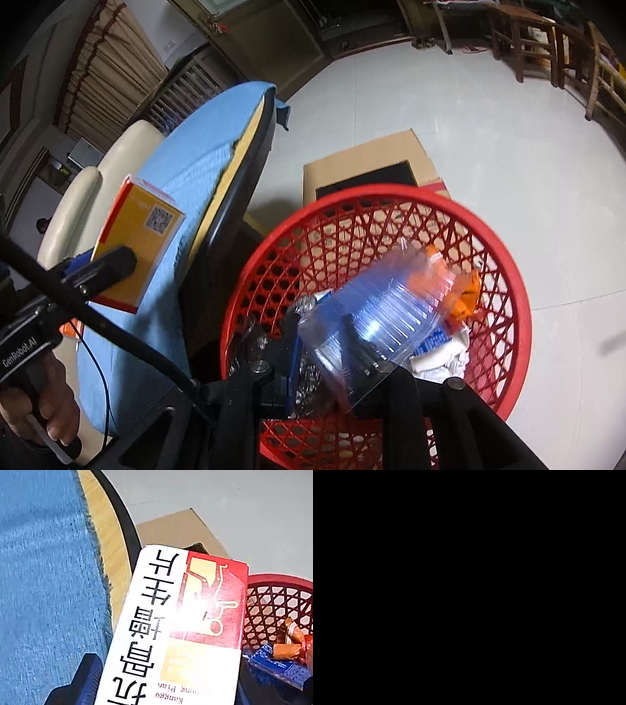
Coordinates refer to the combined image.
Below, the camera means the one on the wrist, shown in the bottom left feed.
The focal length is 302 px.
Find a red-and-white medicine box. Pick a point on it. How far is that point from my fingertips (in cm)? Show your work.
Where the fingertips would meet: at (159, 662), depth ~ 13.1 cm
Red-and-white medicine box: at (169, 653), depth ~ 10.2 cm
Forward = object depth - fingertip depth = 10.2 - 13.1 = -2.9 cm
Right of the fingertips ~ 0.4 cm
Down from the fingertips ~ -1.1 cm
Straight-line distance = sqrt(forward**2 + right**2 + down**2) = sqrt((-2.9)**2 + 0.4**2 + (-1.1)**2) = 3.1 cm
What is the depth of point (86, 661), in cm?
10.7
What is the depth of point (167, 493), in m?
1.250
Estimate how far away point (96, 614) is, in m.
0.205
